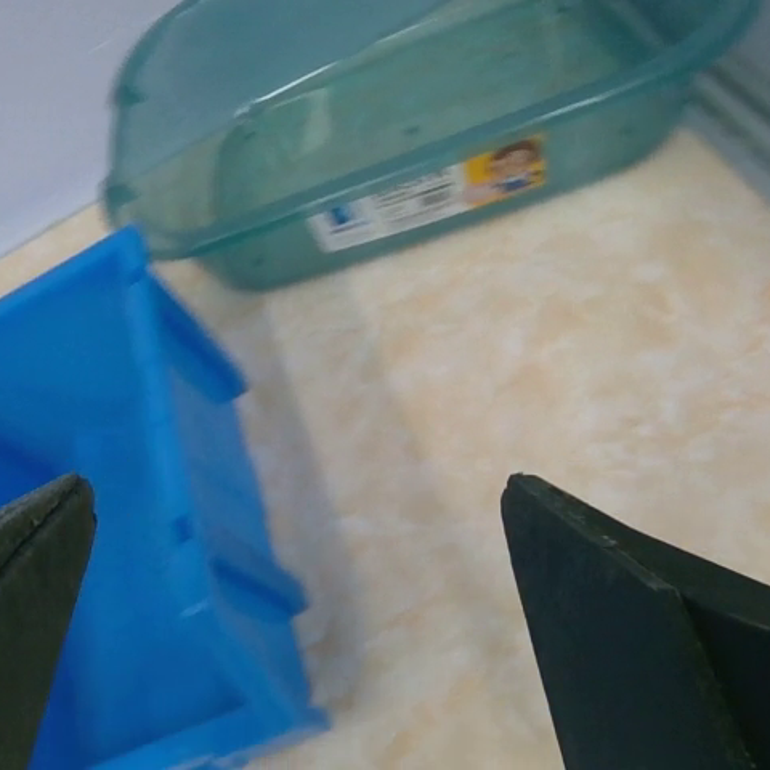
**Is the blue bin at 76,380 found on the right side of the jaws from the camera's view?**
Nope.

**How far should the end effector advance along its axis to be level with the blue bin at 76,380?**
0.183 m.

